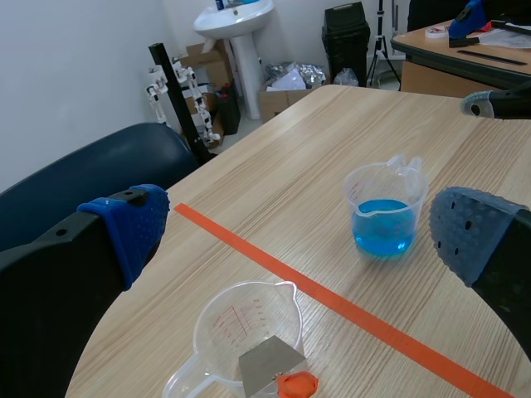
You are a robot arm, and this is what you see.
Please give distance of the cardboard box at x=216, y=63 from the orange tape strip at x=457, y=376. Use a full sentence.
A string stretched from the cardboard box at x=216, y=63 to the orange tape strip at x=457, y=376 would measure 2.491 meters.
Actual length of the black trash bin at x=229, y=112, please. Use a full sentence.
The physical length of the black trash bin at x=229, y=112 comes to roughly 0.373 meters.
